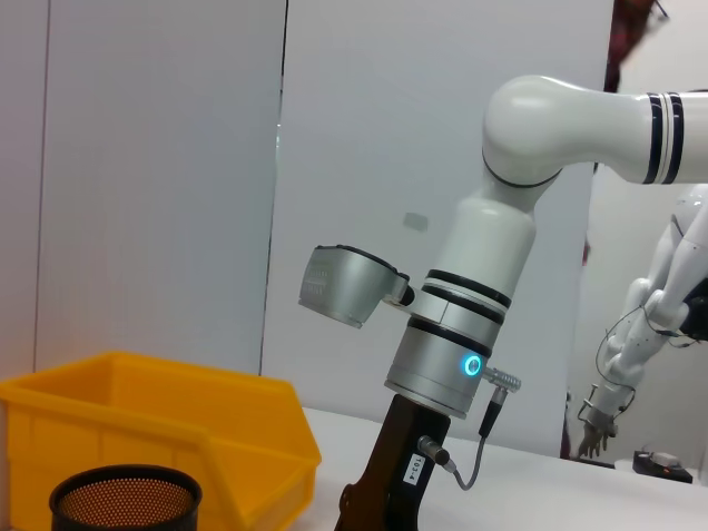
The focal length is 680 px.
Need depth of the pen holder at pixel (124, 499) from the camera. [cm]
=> ~42.4 cm.
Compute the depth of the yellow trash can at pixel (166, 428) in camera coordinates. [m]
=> ~0.463 m.
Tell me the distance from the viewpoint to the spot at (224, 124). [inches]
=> ~30.9 in.
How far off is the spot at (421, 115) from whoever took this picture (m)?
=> ~0.855 m.
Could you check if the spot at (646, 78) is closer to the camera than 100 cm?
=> No.
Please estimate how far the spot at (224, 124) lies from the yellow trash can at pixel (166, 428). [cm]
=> ~42.3 cm.
